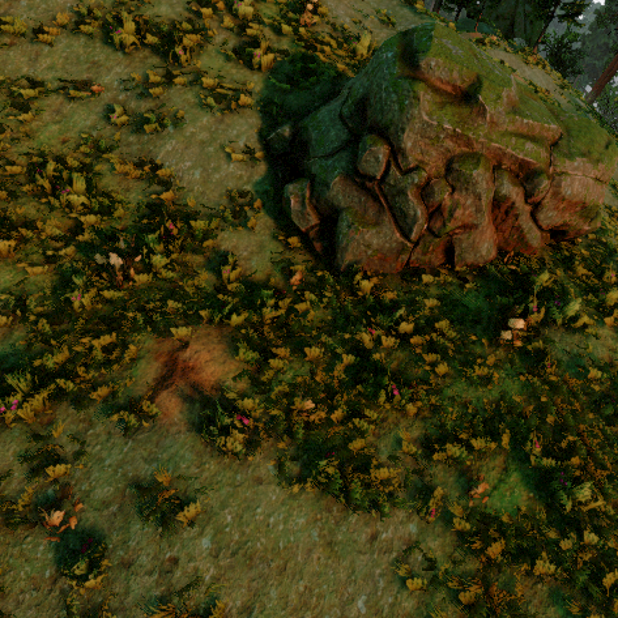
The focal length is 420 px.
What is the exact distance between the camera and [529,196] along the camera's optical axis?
6734mm

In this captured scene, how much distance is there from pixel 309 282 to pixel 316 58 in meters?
5.45

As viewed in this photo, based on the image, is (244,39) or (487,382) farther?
(244,39)

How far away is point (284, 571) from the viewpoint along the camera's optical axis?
5224mm

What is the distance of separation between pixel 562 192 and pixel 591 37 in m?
93.7

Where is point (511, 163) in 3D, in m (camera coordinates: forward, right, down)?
(6.55, 3.33, -2.38)

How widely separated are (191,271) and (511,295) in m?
5.50

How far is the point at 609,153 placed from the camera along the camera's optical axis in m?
7.31

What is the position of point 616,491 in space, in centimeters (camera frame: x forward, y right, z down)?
(545, 420, 249)

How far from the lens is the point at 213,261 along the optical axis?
718 cm

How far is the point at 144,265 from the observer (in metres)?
6.89

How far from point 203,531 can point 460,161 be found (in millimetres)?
6297

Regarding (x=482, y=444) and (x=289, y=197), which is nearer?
(x=482, y=444)

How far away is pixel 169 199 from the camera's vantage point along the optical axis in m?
7.62

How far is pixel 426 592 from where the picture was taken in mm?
5248

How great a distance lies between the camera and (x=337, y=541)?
211 inches

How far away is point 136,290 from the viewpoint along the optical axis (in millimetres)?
6809

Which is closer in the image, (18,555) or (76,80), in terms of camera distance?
(18,555)

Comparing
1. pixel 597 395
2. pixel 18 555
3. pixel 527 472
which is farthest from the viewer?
pixel 597 395

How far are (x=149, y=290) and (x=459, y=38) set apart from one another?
6486 millimetres

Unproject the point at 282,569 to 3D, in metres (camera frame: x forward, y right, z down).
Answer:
(5.23, -0.30, 3.17)

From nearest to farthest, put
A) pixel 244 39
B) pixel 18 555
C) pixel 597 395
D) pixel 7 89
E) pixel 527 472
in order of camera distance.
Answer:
pixel 18 555 < pixel 527 472 < pixel 597 395 < pixel 7 89 < pixel 244 39

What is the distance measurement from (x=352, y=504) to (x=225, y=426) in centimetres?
195
